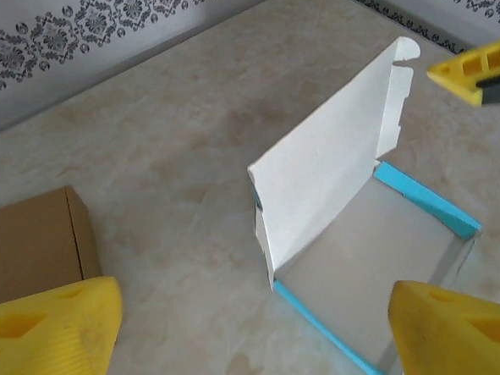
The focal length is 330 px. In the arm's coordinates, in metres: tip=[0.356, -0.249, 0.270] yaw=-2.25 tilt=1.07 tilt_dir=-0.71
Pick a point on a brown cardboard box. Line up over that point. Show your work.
Brown cardboard box: pixel (41, 239)
Spot straight below the gripper: (238, 374)
Error right in the image ≈ -0.191 m
Error up in the image ≈ 0.103 m
Image right, in the arm's axes = (cos(yaw), sin(yaw)) = (cos(-2.25), sin(-2.25)) = (-0.628, -0.778)
Image up, in the arm's axes = (-sin(yaw), cos(yaw)) = (0.778, -0.628)
Move = error right * image right + error up * image up = -0.191 * (-0.628, -0.778) + 0.103 * (0.778, -0.628) = (0.200, 0.084) m
Goal = tip + move = (0.356, -0.249) + (0.200, 0.084) = (0.556, -0.165) m
Distance to move = sqrt(0.200^2 + 0.084^2) = 0.217 m
Lined up to begin with (within 0.02 m)? 0.217 >= 0.02, so no
